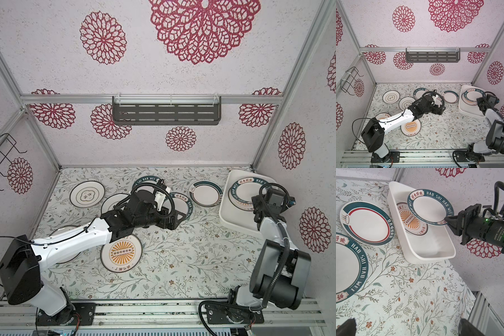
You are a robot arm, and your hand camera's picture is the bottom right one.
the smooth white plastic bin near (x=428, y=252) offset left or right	9 centimetres to the right
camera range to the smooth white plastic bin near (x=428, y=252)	48 centimetres
